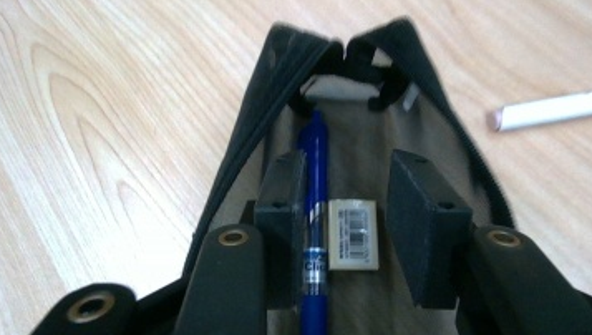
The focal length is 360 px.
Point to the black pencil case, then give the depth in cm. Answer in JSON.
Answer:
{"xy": [359, 133], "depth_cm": 19.7}

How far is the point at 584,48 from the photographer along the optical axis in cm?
20.8

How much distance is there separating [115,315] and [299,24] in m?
0.206

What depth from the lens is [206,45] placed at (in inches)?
8.86

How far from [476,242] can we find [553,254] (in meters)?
0.140

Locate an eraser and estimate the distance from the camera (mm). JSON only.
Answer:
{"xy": [352, 233], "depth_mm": 166}

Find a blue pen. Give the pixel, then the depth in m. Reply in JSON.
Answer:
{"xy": [315, 216], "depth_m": 0.171}

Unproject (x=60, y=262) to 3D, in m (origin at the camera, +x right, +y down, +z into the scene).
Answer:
(-0.117, 0.047, 0.183)

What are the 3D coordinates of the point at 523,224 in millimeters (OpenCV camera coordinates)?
(113, 29, 174)

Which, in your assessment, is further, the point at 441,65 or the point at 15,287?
the point at 441,65

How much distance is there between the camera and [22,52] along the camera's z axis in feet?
0.760

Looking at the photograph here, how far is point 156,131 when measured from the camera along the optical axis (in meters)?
0.206

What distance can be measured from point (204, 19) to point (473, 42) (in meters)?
0.169

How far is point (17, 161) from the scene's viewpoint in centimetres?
20.4

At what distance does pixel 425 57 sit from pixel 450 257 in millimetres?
97

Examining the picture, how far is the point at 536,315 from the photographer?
49 mm

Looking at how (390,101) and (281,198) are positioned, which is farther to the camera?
(390,101)

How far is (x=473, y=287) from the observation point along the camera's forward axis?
62 millimetres

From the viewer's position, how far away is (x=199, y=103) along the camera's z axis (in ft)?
0.690

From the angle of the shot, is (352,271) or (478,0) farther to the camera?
(478,0)
